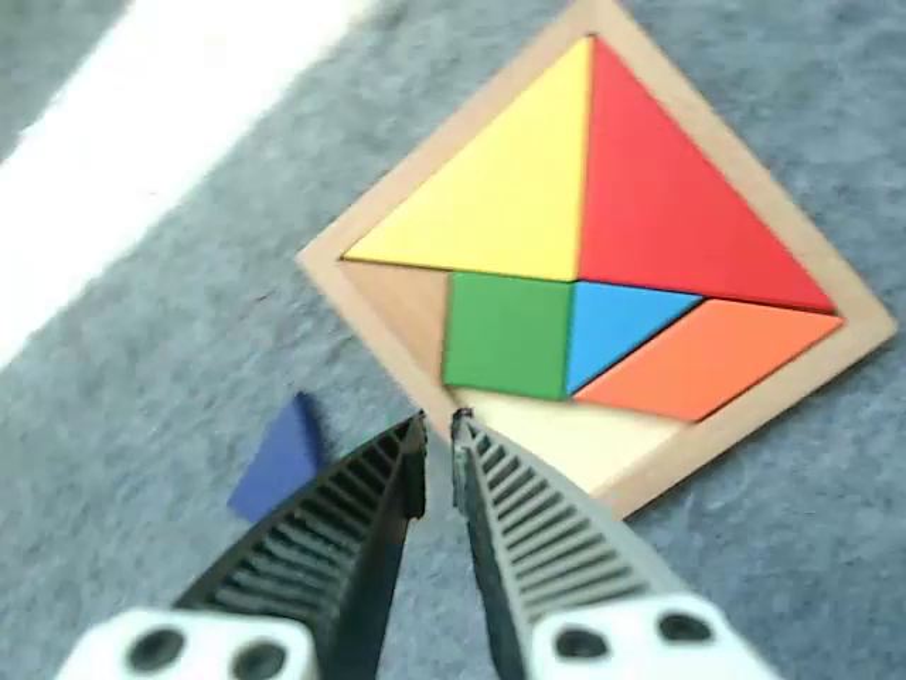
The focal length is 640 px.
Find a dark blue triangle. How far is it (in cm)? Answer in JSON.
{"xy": [281, 456], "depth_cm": 20.4}
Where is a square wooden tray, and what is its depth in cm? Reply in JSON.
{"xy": [864, 330], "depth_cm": 17.6}
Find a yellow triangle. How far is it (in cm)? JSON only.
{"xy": [496, 191], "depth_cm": 18.7}
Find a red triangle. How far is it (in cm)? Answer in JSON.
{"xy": [666, 199], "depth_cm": 18.0}
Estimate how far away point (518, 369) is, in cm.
19.0
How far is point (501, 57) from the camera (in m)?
0.19
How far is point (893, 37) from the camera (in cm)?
17.6
